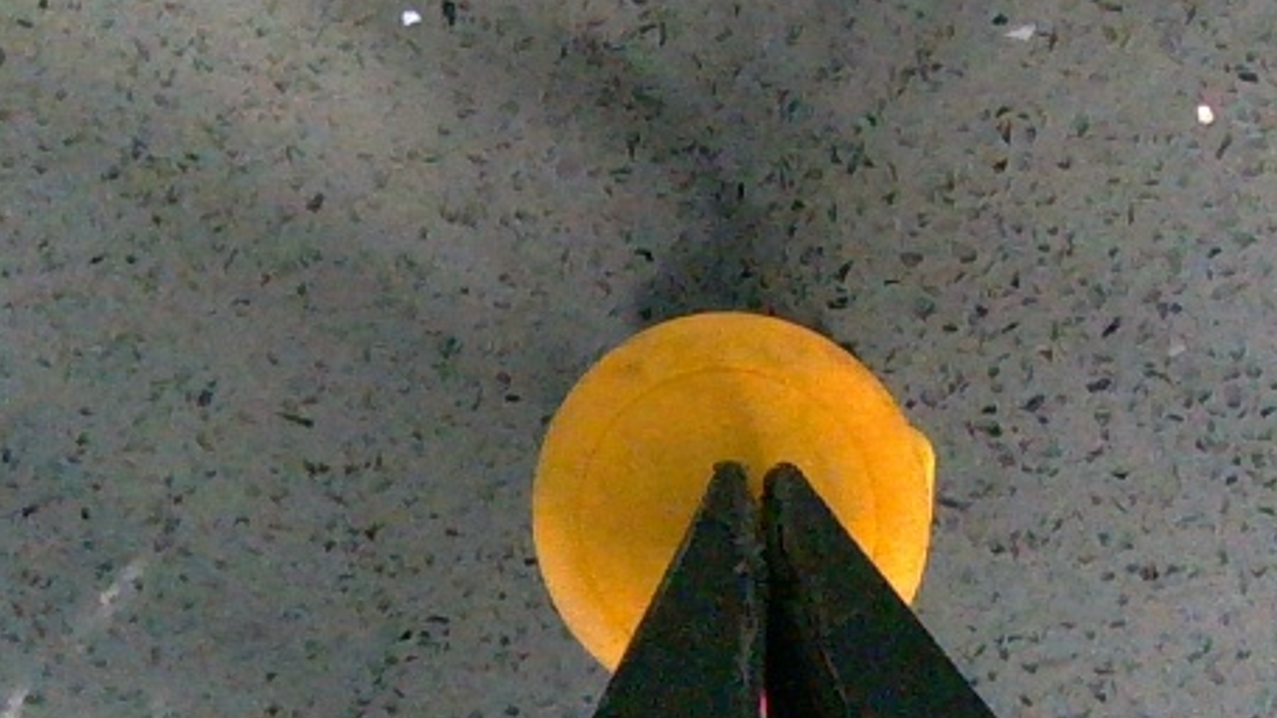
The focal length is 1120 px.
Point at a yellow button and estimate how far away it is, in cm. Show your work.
Pixel: (705, 391)
Edges: (535, 518), (918, 432)
Apparent size = √((918 − 535)² + (518 − 432)²) = 393 px
Real size ≈ 3.9 cm
Depth = focal length × real size / apparent size = 1120 × 3.9 / 393 = 11.1 cm
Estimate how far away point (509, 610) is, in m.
0.169
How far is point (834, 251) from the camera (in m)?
0.169
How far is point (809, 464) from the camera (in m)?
0.105
